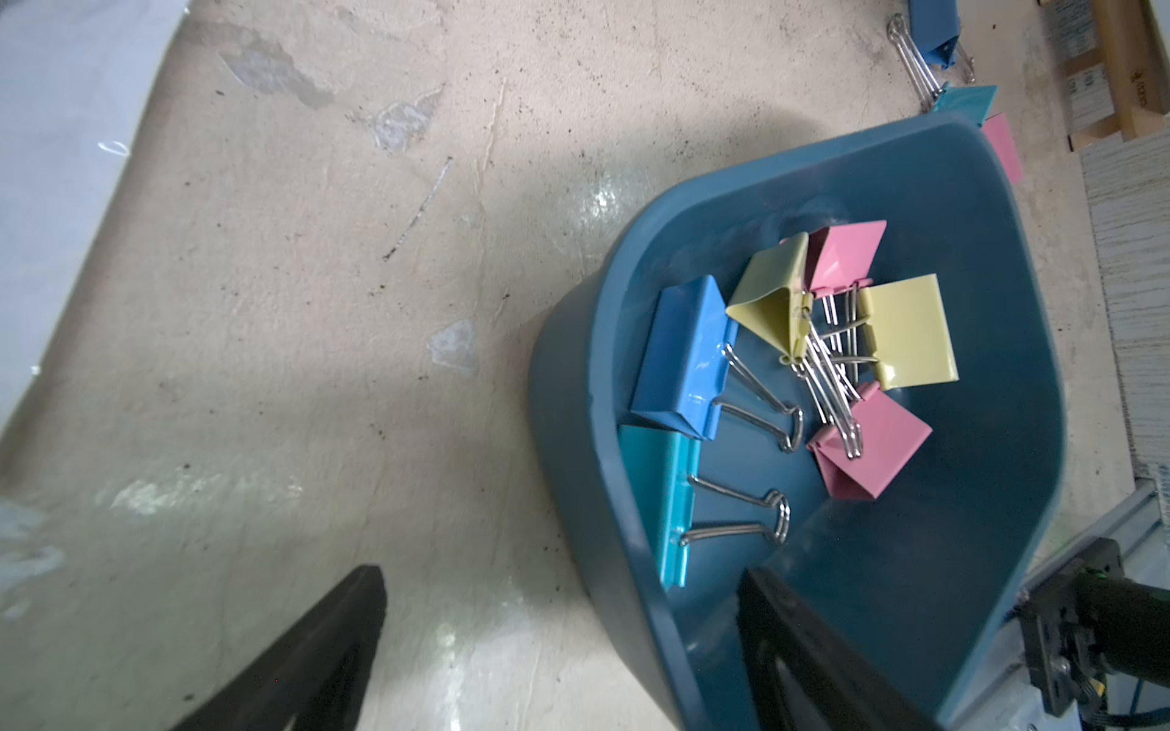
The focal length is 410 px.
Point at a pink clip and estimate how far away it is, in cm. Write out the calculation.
Location: (843, 247)
Edge pixels: (843, 225), (849, 288)
Apparent size = √((849 - 843)² + (288 - 225)²) = 63 px
Actual size ≈ 3.1 cm
Depth = focal length · actual size / apparent size = 410 · 3.1 / 63 = 20.2 cm
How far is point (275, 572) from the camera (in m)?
0.104
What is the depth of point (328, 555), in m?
0.109
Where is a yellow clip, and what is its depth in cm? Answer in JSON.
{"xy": [769, 306], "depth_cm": 16.3}
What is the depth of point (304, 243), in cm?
11.4
